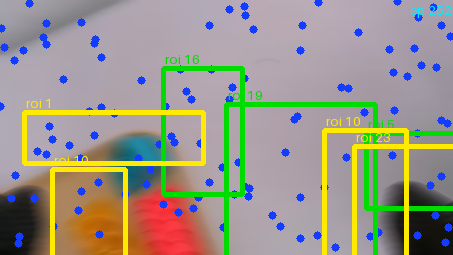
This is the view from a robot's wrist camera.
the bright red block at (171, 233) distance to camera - 25.3 centimeters.
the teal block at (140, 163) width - 4.5 centimeters.
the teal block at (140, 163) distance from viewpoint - 27.0 centimeters.
